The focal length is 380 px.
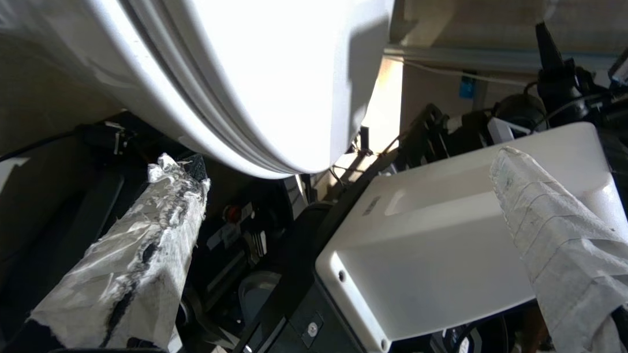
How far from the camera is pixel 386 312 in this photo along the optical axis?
37.7 cm

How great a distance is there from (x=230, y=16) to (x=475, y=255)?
26.8cm

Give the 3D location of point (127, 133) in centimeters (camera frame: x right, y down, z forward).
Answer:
(-22.7, -5.2, 45.7)

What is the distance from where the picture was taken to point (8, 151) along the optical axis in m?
0.475

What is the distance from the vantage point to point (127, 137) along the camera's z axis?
45.3cm

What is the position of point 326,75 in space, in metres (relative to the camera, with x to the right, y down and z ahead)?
(0.010, -0.075, 0.280)

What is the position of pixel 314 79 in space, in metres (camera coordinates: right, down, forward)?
(0.000, -0.068, 0.263)

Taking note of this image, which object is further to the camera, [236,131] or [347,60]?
[347,60]

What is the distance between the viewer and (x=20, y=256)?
50.1 centimetres

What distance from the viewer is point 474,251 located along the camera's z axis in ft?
1.033

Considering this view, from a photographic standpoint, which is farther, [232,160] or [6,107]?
[6,107]

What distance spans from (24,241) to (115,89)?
1.437 feet

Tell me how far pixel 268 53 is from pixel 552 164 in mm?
251

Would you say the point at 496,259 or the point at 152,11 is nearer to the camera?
the point at 152,11

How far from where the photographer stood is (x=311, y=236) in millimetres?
454

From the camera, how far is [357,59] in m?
0.331

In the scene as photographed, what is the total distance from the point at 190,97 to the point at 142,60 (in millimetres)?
30

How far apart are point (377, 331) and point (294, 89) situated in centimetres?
27.0

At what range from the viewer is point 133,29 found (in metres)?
0.166

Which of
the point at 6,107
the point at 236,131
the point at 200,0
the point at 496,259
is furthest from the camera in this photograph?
the point at 6,107

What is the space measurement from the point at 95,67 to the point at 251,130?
0.279 feet

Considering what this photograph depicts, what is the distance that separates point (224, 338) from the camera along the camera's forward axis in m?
0.650

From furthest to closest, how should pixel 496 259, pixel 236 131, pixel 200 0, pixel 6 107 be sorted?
pixel 6 107 → pixel 496 259 → pixel 236 131 → pixel 200 0
